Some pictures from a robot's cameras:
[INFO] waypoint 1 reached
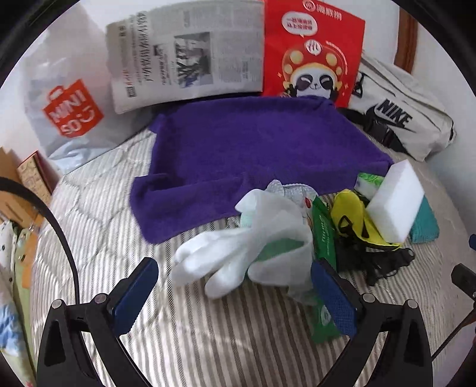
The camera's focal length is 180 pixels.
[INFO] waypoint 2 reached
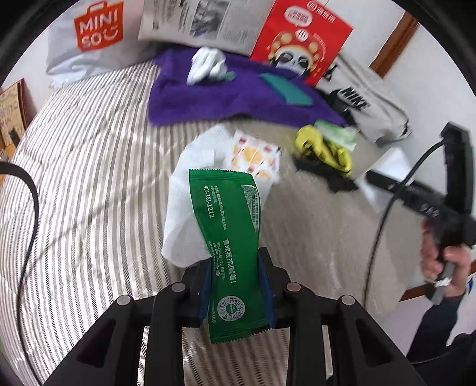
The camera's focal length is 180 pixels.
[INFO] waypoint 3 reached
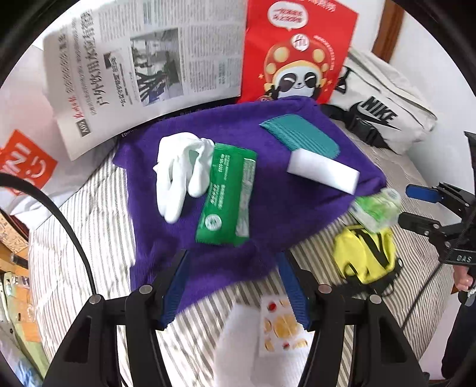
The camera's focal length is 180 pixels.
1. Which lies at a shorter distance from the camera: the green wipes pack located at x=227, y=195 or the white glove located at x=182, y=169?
the white glove
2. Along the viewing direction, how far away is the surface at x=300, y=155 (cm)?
18.5 cm
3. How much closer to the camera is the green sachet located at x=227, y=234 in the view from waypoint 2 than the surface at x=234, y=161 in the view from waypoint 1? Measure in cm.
11.6 cm
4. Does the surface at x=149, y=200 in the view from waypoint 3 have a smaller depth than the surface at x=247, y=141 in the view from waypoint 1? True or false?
true
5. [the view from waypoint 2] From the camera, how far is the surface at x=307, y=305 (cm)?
6.4 cm
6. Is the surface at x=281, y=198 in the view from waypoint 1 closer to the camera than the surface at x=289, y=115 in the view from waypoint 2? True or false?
true
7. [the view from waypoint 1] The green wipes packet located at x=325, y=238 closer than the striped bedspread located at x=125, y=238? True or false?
true
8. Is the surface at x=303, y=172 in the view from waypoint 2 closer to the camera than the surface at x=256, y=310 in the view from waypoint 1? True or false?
false
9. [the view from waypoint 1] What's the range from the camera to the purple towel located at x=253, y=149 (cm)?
24.8 cm
